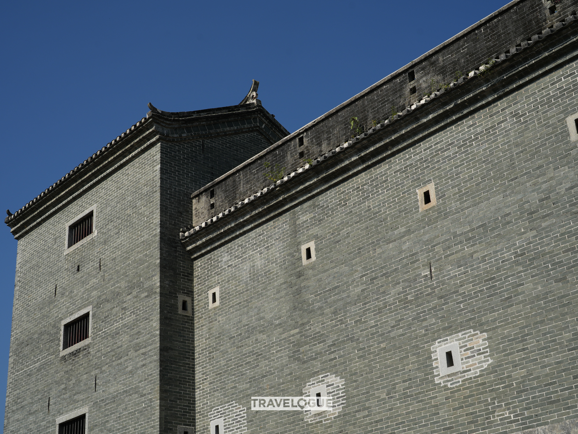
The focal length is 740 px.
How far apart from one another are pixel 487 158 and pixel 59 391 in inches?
494

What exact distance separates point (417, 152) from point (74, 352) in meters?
10.6

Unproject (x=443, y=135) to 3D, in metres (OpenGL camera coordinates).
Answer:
(2.87, 1.52, -13.71)

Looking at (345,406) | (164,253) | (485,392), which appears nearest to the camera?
(485,392)

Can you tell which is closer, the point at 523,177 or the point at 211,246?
the point at 523,177

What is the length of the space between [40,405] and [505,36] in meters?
14.8

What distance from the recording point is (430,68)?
14187 millimetres

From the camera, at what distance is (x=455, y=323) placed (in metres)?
12.5

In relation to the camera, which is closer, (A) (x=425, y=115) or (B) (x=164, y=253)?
(A) (x=425, y=115)

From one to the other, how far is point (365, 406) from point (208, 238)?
639cm

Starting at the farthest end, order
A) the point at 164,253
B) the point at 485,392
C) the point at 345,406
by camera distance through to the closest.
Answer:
the point at 164,253 > the point at 345,406 > the point at 485,392

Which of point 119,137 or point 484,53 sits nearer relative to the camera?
point 484,53

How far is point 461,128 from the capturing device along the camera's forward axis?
13435 millimetres

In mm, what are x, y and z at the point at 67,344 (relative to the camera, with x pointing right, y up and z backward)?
(-5888, -3387, -19660)

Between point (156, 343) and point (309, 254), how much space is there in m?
4.22

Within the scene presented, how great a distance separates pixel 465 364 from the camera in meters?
12.1

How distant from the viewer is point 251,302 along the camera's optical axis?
1643cm

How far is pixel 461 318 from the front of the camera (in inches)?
488

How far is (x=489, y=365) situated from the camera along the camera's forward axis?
38.6ft

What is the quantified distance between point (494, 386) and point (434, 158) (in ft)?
14.2

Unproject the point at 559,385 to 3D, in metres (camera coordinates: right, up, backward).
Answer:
(4.00, -2.48, -10.88)

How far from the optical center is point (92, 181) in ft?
67.6

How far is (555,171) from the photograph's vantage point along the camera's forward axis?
11.8 metres
